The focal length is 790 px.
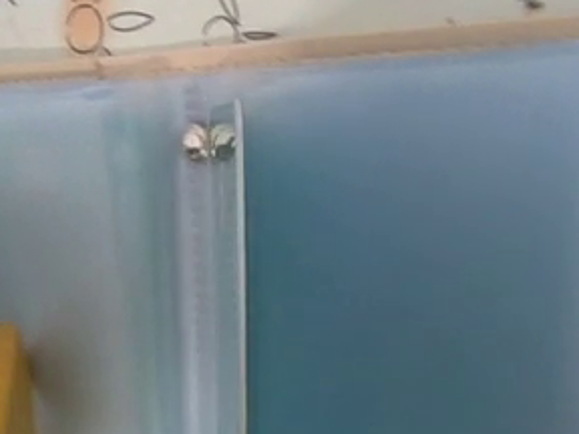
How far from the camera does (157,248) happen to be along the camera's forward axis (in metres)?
0.141

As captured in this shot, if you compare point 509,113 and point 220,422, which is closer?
point 509,113

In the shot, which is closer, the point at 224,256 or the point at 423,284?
the point at 423,284

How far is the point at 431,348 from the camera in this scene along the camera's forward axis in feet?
0.377

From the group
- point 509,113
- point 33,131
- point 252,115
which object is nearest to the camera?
point 509,113

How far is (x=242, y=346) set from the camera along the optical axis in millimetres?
132

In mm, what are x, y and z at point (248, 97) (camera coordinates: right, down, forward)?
(-7, -19, 129)

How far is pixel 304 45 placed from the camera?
0.126 meters

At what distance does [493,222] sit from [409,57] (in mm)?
26

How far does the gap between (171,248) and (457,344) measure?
0.176 ft

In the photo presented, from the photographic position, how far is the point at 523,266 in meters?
0.107

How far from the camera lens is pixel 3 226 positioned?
16.3cm

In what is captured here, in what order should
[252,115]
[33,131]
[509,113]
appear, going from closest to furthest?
[509,113] < [252,115] < [33,131]

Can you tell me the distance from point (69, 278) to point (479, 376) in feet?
0.269

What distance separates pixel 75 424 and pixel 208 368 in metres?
0.038

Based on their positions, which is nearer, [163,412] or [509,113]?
[509,113]

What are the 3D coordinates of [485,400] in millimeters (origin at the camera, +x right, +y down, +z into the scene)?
(27, 26, 112)

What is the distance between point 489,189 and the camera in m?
0.109

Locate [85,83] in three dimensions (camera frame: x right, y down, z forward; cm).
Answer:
(-3.9, -2.5, 15.0)

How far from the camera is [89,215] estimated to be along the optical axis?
0.148 metres

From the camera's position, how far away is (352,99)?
0.118 meters

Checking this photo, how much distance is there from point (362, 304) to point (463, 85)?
0.035m

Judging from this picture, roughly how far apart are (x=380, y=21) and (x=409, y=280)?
0.125 feet
